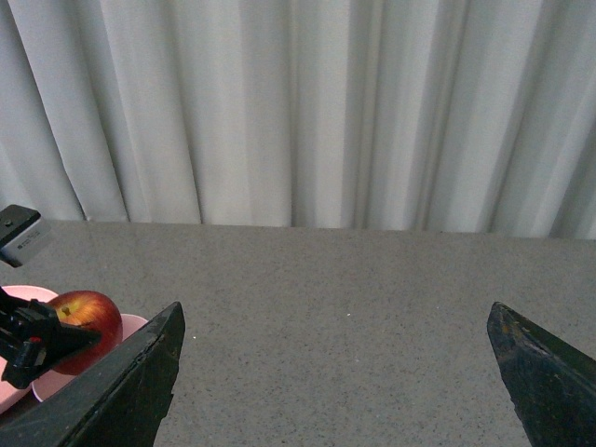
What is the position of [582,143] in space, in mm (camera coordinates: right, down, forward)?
(465, -138, 602)

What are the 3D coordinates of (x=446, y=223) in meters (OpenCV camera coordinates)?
(0.292, -0.010, 0.732)

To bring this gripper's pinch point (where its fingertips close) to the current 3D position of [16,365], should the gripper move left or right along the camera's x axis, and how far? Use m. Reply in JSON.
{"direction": "left", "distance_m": 0.231}

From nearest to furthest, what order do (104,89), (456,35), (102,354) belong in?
1. (102,354)
2. (456,35)
3. (104,89)

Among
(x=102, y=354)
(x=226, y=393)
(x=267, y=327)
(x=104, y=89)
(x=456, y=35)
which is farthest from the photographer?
(x=104, y=89)

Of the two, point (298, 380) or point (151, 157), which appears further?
point (151, 157)

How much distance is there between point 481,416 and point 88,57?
740 mm

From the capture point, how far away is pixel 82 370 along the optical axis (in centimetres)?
35.0

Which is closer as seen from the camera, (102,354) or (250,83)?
(102,354)

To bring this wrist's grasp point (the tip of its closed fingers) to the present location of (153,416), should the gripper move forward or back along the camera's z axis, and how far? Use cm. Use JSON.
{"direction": "back", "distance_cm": 1.7}

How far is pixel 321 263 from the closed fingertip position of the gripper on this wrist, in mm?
513

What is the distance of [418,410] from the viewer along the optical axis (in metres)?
0.386

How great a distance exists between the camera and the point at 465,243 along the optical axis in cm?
66.3

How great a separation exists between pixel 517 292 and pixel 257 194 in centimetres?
45.2

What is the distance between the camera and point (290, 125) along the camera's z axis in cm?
64.2

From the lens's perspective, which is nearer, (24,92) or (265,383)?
(265,383)

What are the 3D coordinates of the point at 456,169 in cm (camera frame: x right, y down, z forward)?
(28.9, -10.8, 67.5)

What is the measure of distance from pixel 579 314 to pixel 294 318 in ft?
1.293

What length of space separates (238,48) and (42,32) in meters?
0.286

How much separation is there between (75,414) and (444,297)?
0.543 m

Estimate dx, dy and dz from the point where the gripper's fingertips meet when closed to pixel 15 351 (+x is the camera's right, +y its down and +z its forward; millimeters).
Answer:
(-233, 76, 191)

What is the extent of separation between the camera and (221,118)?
0.617 meters

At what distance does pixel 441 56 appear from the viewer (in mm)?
570

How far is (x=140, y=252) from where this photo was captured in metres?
0.637

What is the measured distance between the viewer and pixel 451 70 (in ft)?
1.971

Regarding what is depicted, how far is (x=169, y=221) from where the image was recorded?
0.722 m

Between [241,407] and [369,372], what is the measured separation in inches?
5.82
